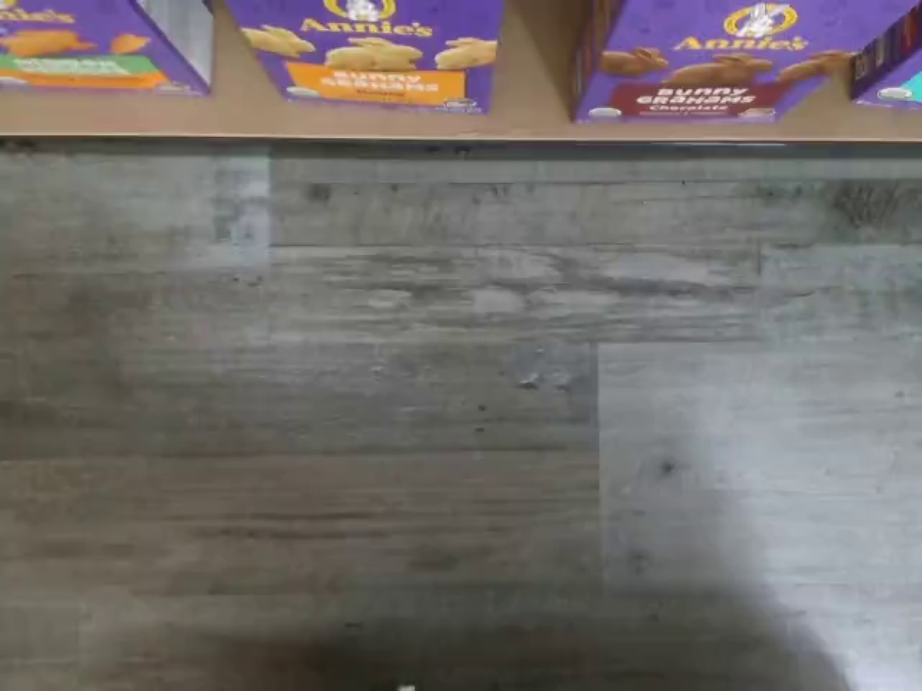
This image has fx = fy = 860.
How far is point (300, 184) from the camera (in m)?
0.657
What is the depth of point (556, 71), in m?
0.594
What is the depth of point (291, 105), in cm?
58.9
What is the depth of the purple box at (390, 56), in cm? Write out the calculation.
Actual size ~ 13.6 cm
Opposite edges: (258, 56), (494, 56)
Size in pixels = 494 - 258 = 236 px
Depth = focal length * actual size / size in pixels = 860 * 13.6 / 236 = 49.6 cm
